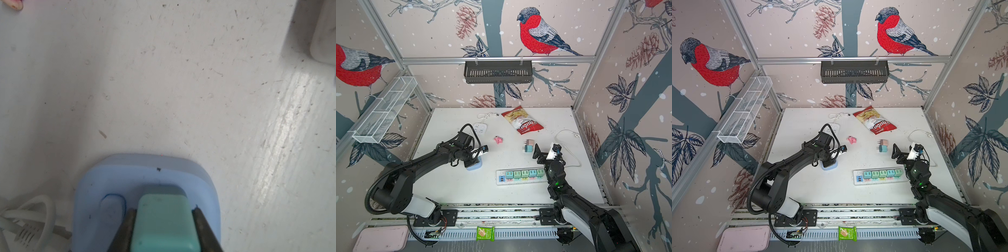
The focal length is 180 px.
The teal plug at (165, 234) and the spot at pixel (96, 23): which one is nearer to the camera?
Options: the spot at pixel (96, 23) | the teal plug at (165, 234)
Answer:
the teal plug at (165, 234)
Estimate the distance between the camera and the spot at pixel (148, 140).
Options: 14.5 cm | 67.8 cm | 31.4 cm
Answer:
14.5 cm
Which is nearest the camera out of the spot at pixel (106, 206) and the spot at pixel (217, 150)?
Options: the spot at pixel (106, 206) | the spot at pixel (217, 150)
Answer:
the spot at pixel (106, 206)
